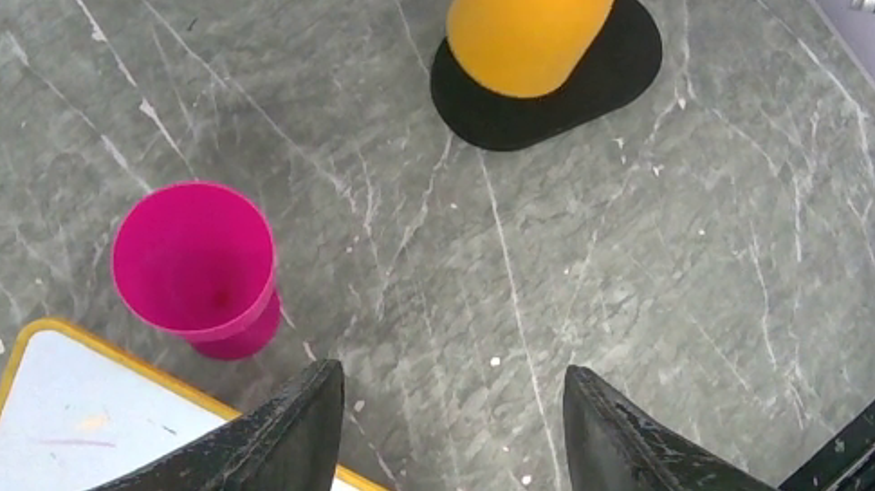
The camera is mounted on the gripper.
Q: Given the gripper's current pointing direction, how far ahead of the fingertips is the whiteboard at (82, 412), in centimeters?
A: 11.4 cm more.
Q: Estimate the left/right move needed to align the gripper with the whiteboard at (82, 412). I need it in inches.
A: From here, 8.3 in to the left.
